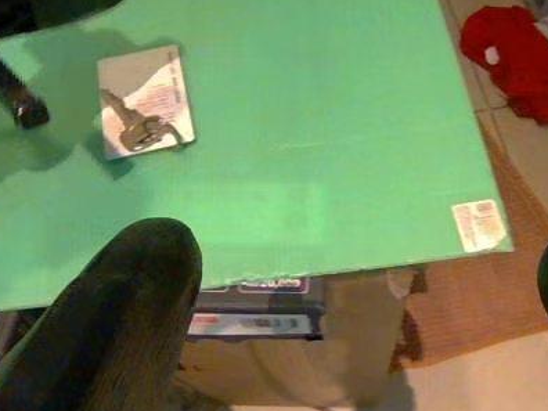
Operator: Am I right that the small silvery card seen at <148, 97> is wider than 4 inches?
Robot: No.
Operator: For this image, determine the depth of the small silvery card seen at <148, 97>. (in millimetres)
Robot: I'd say 333 millimetres.
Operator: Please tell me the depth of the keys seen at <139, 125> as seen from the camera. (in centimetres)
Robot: Depth: 32.3 centimetres.
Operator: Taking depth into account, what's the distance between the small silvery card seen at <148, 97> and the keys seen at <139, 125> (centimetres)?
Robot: approx 2.1 centimetres
